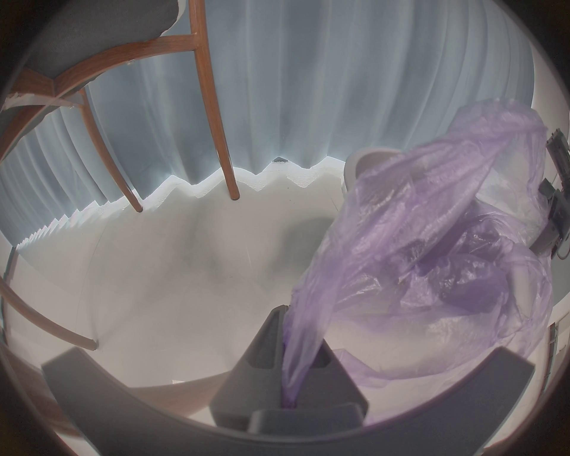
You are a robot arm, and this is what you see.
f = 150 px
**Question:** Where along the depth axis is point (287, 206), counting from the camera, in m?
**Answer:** The depth is 0.431m.

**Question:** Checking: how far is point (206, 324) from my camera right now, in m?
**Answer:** Around 0.236m.

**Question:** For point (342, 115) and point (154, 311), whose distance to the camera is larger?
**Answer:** That's point (342, 115).

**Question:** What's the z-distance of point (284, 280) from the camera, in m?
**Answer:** About 0.303m from the camera.

